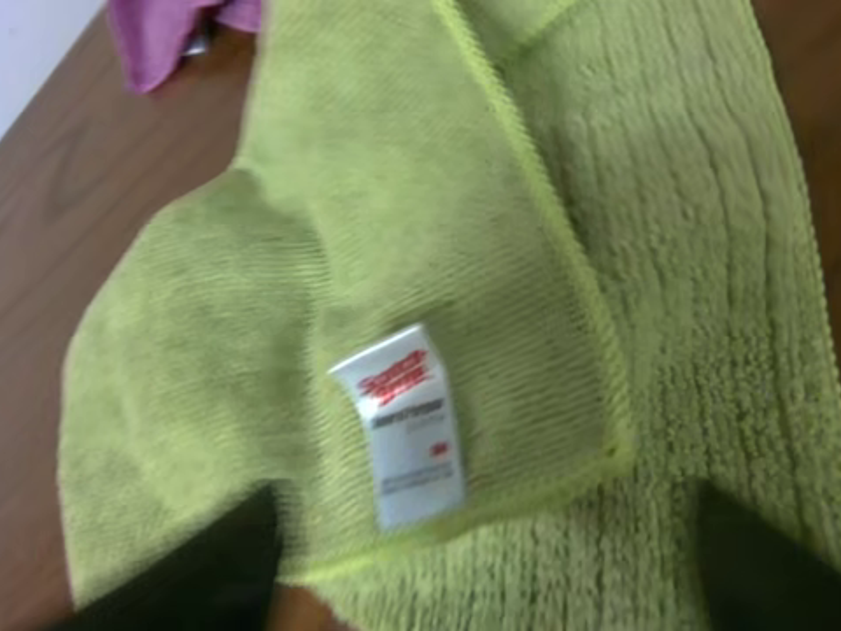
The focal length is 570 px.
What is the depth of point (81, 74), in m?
0.298
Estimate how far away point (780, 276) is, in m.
0.110
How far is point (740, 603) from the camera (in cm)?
7.3
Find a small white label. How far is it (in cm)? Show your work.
Position in the image: (393, 375)
Endpoints: (378, 344), (434, 514)
Size in the image = √((434 - 378)² + (514 - 344)²) = 179 px
Real size ≈ 3.6 cm
Depth = focal length · real size / size in the image = 570 · 3.6 / 179 = 11.5 cm
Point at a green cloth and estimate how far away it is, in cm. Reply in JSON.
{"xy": [510, 181], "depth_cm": 12.3}
